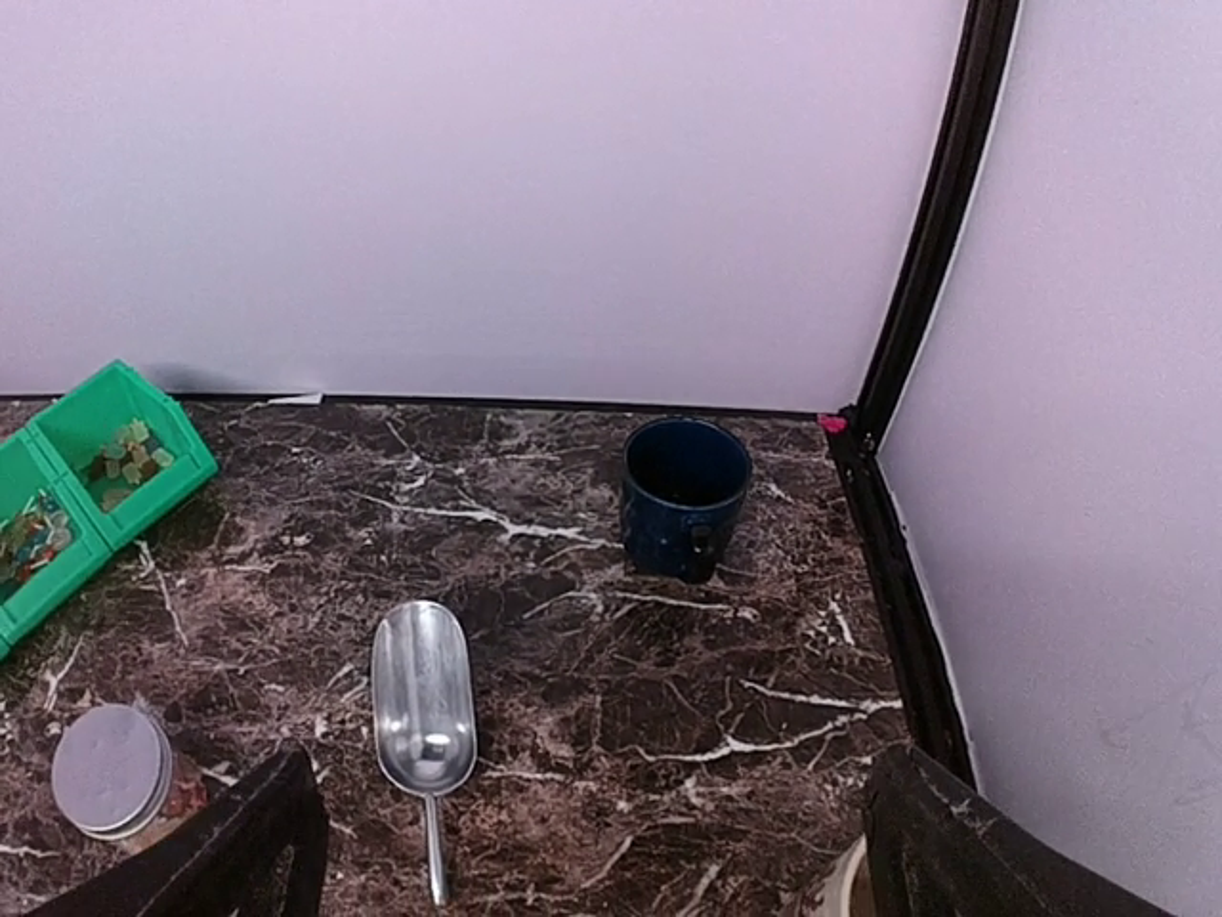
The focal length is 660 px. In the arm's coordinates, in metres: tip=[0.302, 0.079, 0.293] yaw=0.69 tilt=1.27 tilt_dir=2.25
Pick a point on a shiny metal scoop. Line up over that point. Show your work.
Shiny metal scoop: at (422, 669)
Going straight down, the gripper lands: below the image
Offset right in the image ≈ -0.092 m
Offset up in the image ≈ 0.148 m
Image right, in the arm's axes = (cos(yaw), sin(yaw)) = (cos(0.69), sin(0.69)) = (0.771, 0.637)
Image up, in the arm's axes = (-sin(yaw), cos(yaw)) = (-0.637, 0.771)
Move = offset right · image right + offset up · image up = -0.092 · (0.771, 0.637) + 0.148 · (-0.637, 0.771) = (-0.165, 0.056) m
New position = tip + move = (0.302, 0.079) + (-0.165, 0.056) = (0.137, 0.135) m
Length of the move = √((-0.165)² + 0.056²) = 0.174 m
Already lined up (within 0.02 m)? 0.174 ≥ 0.02, so no
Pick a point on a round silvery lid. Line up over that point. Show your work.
Round silvery lid: at (107, 763)
Going straight down, the gripper lands: below the image
Offset right in the image ≈ -0.271 m
Offset up in the image ≈ 0.051 m
Image right, in the arm's axes = (cos(yaw), sin(yaw)) = (cos(0.69), sin(0.69)) = (0.771, 0.637)
Image up, in the arm's axes = (-sin(yaw), cos(yaw)) = (-0.637, 0.771)
Move = offset right · image right + offset up · image up = -0.271 · (0.771, 0.637) + 0.051 · (-0.637, 0.771) = (-0.241, -0.133) m
New position = tip + move = (0.302, 0.079) + (-0.241, -0.133) = (0.061, -0.054) m
Length of the move = √((-0.241)² + (-0.133)²) = 0.275 m
Already lined up (within 0.02 m)? 0.275 ≥ 0.02, so no
